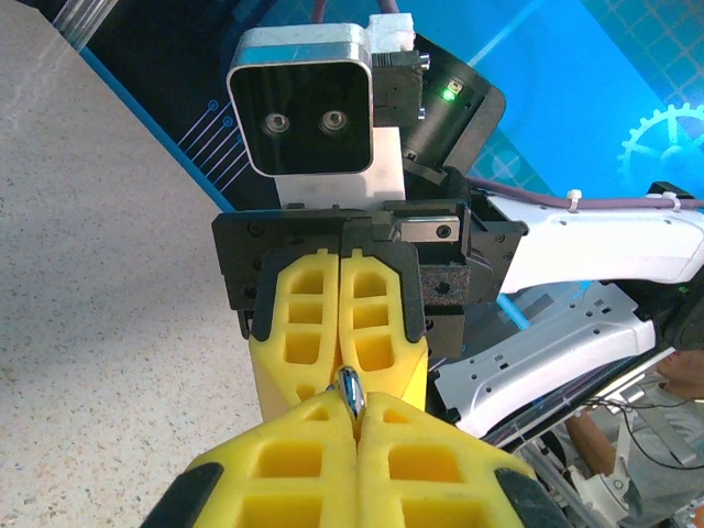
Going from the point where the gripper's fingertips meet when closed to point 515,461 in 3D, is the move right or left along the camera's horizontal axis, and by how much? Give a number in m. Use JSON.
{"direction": "right", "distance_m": 0.024}

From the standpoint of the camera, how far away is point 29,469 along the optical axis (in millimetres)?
250

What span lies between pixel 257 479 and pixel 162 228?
52.0cm

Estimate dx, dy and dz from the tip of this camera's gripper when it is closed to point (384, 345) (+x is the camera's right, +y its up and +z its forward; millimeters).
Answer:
(8, 10, 31)

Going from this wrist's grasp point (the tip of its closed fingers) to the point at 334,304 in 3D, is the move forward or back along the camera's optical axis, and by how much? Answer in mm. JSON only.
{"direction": "forward", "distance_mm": 38}

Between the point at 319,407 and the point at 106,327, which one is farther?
the point at 106,327

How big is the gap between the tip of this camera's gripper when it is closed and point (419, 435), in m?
0.023

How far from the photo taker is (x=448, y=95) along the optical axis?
20.8cm

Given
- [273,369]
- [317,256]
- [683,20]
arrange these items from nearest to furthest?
1. [273,369]
2. [317,256]
3. [683,20]

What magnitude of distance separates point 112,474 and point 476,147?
311mm

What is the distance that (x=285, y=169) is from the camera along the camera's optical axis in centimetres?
14.8

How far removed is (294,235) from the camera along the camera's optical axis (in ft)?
0.533

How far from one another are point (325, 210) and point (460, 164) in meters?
0.107

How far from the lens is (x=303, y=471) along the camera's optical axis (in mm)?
73

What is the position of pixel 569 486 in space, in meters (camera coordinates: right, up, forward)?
(0.589, -0.605, 1.148)

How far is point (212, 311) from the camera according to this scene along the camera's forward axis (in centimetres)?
49.1

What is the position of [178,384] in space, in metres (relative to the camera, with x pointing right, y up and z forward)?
(-0.154, -0.108, 0.379)

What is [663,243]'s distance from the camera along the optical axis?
1.033ft

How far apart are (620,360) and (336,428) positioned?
76.1 cm

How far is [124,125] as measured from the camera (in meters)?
0.629

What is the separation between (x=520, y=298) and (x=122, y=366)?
601 mm

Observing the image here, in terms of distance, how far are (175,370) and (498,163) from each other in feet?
1.794

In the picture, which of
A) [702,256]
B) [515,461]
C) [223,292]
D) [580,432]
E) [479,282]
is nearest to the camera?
[515,461]

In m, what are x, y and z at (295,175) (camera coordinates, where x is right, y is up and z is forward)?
(-0.020, 0.031, 0.151)

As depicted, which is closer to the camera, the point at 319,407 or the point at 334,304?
the point at 319,407

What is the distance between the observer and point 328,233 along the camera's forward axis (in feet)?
0.534

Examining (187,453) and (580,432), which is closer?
(187,453)
